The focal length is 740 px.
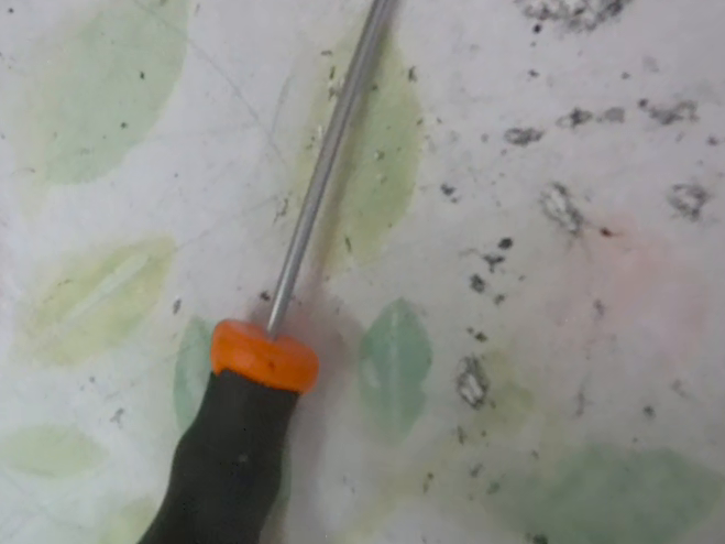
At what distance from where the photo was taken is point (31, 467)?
0.481 ft

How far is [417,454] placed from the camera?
0.135 m

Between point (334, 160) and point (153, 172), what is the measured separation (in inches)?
1.40

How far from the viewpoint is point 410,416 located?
0.443 ft

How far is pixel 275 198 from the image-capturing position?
0.136 m

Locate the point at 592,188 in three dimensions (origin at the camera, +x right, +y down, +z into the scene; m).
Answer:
(0.038, -0.013, 0.128)

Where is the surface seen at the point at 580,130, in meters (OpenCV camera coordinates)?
(0.036, -0.023, 0.127)

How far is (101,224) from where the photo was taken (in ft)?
0.463

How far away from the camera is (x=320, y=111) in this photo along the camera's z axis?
0.134 metres

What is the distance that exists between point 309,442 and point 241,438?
0.060 ft

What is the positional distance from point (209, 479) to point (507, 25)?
0.287 ft

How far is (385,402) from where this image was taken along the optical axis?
0.445 feet

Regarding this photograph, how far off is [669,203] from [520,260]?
0.084ft

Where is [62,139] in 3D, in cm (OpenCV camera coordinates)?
(-6.0, -2.5, 14.1)

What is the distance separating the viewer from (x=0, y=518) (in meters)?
0.148

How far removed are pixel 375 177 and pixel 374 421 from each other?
41 millimetres

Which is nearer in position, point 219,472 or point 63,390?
point 219,472

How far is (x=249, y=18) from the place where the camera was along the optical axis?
134mm

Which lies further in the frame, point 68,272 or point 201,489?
point 68,272
